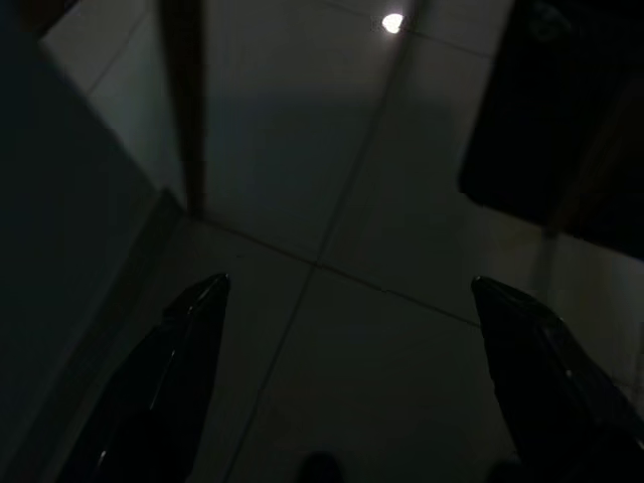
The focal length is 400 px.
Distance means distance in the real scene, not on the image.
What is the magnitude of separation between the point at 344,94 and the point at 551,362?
902 millimetres

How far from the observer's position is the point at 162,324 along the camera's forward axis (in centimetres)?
8.5

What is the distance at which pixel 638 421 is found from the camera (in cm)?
6.4

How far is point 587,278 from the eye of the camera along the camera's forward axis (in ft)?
2.599

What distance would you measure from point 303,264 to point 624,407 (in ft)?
2.298

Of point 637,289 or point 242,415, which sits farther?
point 637,289

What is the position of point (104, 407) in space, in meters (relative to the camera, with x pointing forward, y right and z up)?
(0.067, -0.036, -0.028)

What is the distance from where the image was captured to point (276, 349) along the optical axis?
2.281ft

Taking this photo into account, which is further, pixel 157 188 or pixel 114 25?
pixel 114 25

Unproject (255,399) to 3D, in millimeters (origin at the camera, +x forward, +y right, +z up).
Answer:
(664, -109, -262)

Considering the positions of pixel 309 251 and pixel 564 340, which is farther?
pixel 309 251

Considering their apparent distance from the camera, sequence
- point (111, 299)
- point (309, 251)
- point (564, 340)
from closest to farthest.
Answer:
point (564, 340) < point (111, 299) < point (309, 251)

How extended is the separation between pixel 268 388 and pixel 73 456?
64.9 cm

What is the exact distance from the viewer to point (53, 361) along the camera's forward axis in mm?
555

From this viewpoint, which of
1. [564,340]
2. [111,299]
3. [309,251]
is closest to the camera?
[564,340]

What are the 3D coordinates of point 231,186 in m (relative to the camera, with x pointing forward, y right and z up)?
(0.812, -0.180, 0.111)

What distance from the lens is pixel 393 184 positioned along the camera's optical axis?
2.754ft

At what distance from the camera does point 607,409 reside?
66mm

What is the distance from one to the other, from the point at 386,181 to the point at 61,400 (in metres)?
0.683

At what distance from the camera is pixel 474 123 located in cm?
89.3

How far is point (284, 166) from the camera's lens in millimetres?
837

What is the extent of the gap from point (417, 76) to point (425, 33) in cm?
13.8
